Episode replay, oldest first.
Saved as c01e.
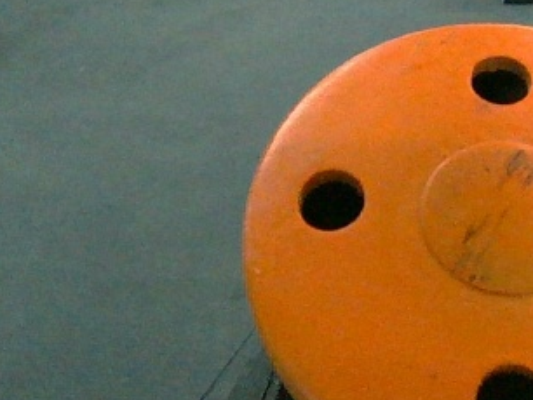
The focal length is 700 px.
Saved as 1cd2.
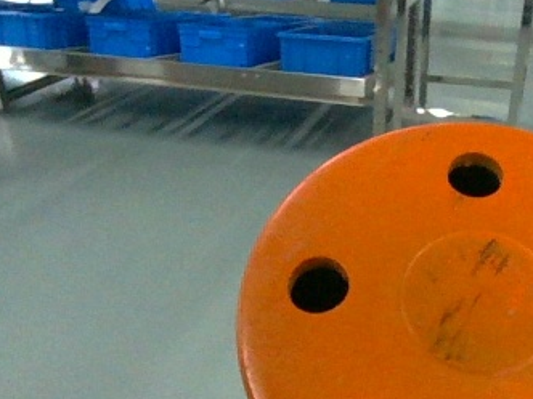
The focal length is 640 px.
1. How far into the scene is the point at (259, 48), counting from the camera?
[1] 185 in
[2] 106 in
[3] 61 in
[2] 106 in
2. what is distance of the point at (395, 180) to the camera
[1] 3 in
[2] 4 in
[1] 3 in
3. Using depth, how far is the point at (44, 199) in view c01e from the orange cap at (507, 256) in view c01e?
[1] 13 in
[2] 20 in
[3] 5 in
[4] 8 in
[2] 20 in
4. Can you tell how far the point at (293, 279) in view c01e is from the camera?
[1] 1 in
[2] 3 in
[2] 3 in
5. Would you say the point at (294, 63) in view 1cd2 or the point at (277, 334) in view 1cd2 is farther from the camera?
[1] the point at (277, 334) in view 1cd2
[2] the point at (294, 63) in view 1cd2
[2] the point at (294, 63) in view 1cd2
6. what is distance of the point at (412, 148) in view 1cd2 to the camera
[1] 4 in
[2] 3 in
[2] 3 in
